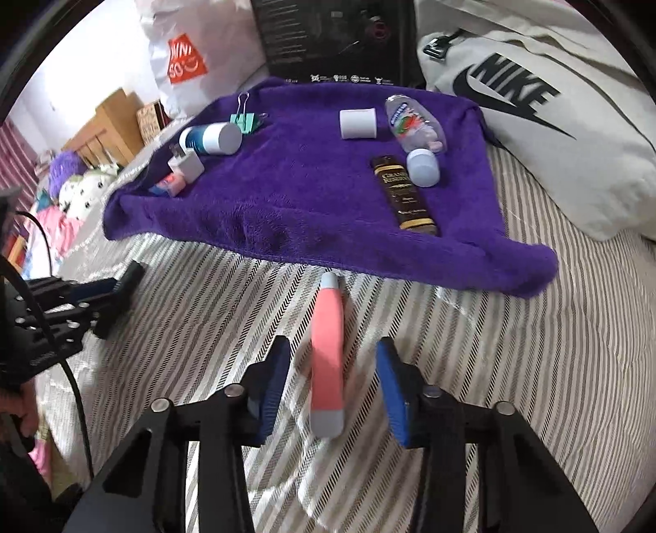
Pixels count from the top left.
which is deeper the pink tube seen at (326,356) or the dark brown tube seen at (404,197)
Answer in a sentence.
The dark brown tube is farther.
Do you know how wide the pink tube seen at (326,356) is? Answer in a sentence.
It measures about 1.6 cm.
